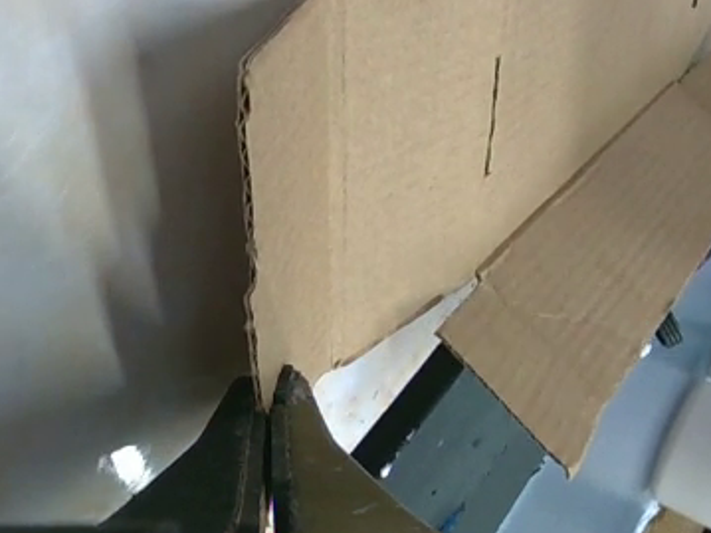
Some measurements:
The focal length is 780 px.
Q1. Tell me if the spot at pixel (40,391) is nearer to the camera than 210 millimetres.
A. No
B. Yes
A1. B.

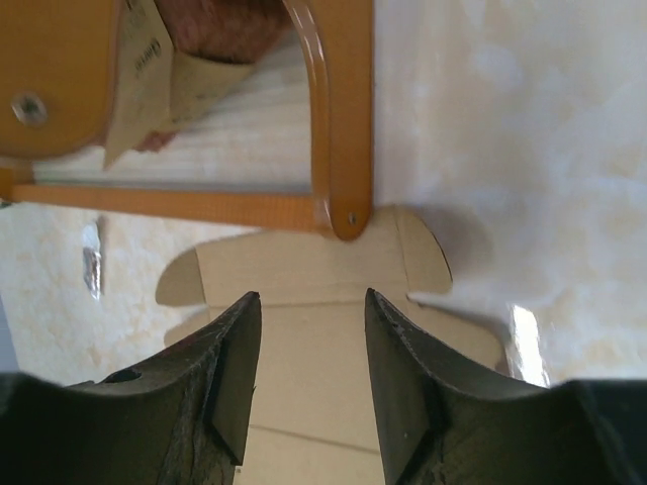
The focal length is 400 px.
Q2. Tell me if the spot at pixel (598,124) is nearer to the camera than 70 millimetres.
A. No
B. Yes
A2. A.

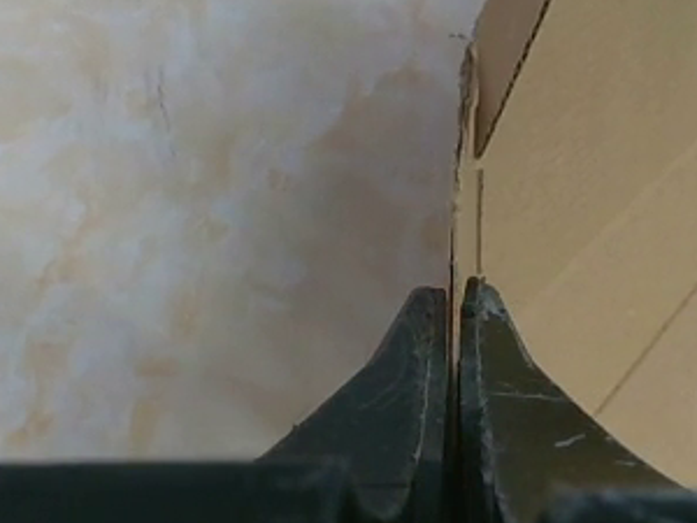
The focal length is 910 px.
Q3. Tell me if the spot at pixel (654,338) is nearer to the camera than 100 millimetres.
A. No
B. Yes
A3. A.

